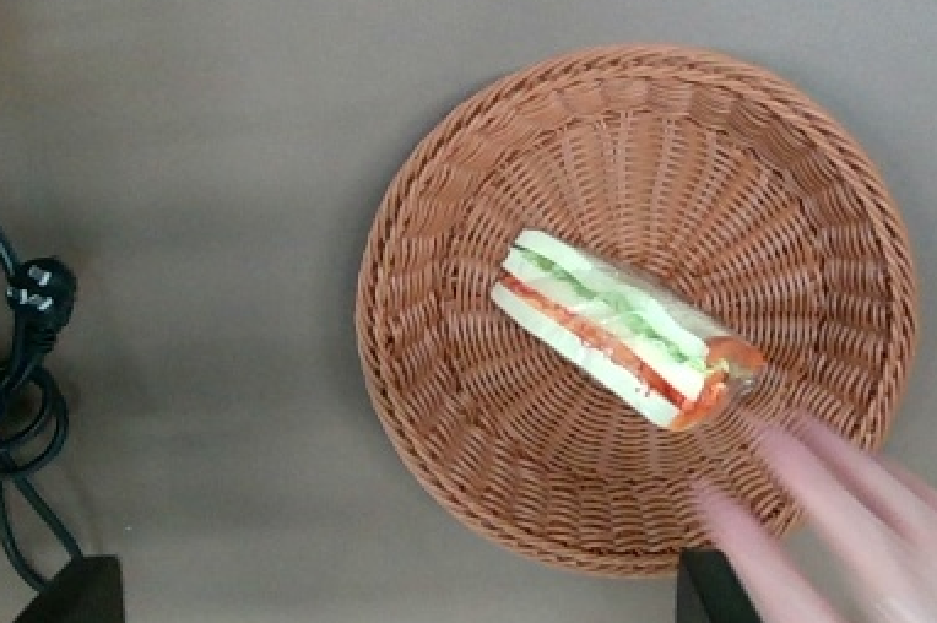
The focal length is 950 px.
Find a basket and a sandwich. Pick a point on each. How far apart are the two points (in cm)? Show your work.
Basket: at (469, 388), depth ≈ 55.7 cm
Sandwich: at (619, 329), depth ≈ 45.5 cm
Gap in the image plane ≈ 8.8 cm
Depth gap = 55.7 - 45.5 = 10.2 cm
Distance = sqrt(gap in the image plane^2 + depth gap^2) = sqrt(8.8^2 + 10.2^2) = 13.5 cm
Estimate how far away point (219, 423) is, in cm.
58.4
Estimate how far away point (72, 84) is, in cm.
53.6
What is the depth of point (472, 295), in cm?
54.3
